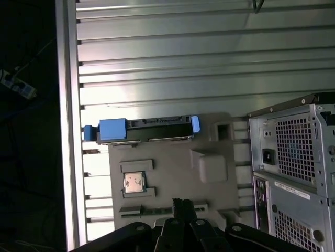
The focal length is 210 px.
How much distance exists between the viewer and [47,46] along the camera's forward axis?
1185 millimetres

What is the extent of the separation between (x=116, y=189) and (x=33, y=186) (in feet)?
3.435

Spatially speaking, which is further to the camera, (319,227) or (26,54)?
(26,54)

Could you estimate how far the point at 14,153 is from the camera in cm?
114.2

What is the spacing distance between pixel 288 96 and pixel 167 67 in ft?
0.748

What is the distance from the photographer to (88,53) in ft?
1.227

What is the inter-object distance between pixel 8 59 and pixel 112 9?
115.1 centimetres

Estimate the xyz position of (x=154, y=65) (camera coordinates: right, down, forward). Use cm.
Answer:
(-2.3, -11.4, 37.4)

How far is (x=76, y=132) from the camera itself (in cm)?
36.7

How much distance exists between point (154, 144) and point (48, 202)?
42.54 inches

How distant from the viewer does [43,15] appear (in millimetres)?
1192

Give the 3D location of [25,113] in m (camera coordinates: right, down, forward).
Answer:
(-0.801, -0.088, 1.155)

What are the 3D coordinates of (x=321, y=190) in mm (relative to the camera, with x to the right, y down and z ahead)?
(152, 61, 202)

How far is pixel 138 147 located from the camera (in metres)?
0.359

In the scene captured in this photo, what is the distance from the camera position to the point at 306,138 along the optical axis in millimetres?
239

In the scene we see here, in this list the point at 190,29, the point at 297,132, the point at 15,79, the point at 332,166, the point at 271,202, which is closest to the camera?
the point at 332,166

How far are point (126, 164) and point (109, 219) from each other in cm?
10.3

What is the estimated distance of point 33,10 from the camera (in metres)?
1.192

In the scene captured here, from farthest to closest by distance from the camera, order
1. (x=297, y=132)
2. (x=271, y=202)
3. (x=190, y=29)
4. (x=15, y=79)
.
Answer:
(x=15, y=79)
(x=190, y=29)
(x=271, y=202)
(x=297, y=132)

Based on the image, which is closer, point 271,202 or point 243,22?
point 271,202

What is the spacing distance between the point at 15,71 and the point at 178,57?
121.1cm

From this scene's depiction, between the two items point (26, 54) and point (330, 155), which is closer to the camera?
point (330, 155)

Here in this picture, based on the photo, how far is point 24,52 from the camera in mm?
1178
